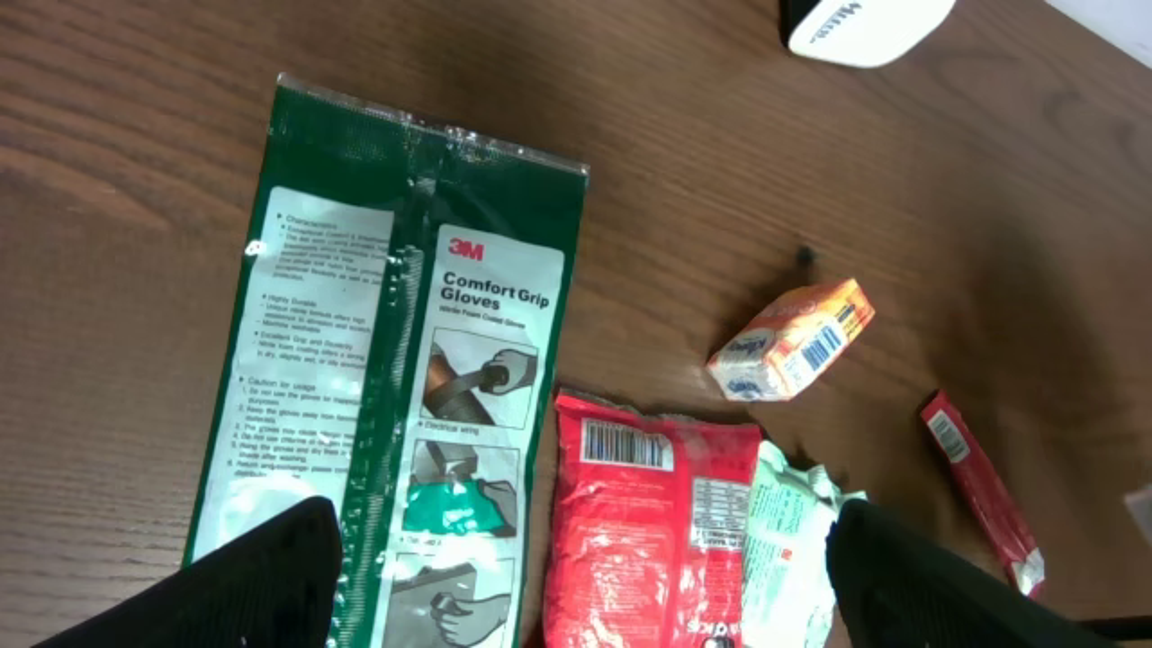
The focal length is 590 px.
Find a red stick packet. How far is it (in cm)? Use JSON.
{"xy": [974, 474], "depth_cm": 36.8}
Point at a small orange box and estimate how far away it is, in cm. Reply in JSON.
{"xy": [794, 339], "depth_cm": 27.7}
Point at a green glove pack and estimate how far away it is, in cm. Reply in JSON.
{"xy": [409, 249], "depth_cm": 25.3}
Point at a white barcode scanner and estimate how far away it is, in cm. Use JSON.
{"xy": [850, 33], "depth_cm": 34.3}
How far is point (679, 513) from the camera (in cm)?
26.5
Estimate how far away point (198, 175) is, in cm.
23.8
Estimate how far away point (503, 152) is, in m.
0.273
